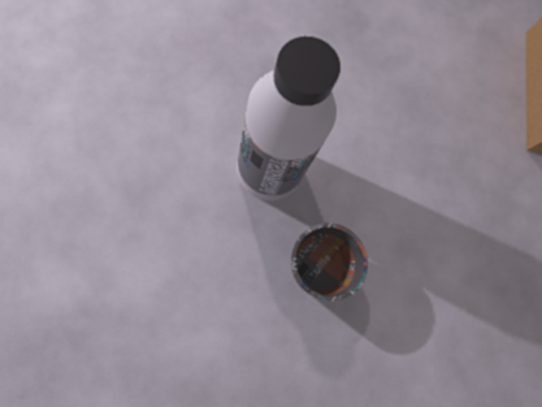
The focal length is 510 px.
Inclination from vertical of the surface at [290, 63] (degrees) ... 90
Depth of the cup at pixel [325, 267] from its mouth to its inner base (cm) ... 3
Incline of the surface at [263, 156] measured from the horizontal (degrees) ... 90
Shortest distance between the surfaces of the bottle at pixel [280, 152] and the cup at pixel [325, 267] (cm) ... 3
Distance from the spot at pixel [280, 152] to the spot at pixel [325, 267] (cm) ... 12
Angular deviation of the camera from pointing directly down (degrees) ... 16
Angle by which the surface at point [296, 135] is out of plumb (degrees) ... 21
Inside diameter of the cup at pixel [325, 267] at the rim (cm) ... 5
